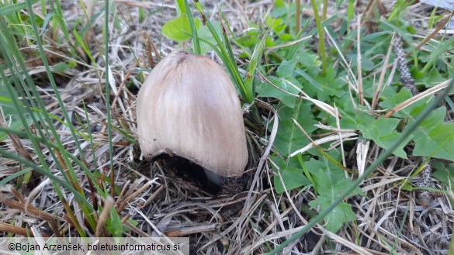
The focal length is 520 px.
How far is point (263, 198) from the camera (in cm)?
26.6
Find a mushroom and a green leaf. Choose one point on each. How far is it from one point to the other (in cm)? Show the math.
Mushroom: pixel (192, 116), depth ≈ 22.6 cm
Green leaf: pixel (331, 191), depth ≈ 25.8 cm
Gap across the image ≈ 7.6 cm
Depth gap = 25.8 - 22.6 = 3.2 cm
Total distance = √(gap across the image² + depth gap²) = √(7.6² + 3.2²) = 8.2 cm
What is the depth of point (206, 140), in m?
0.23
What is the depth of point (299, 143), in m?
0.28
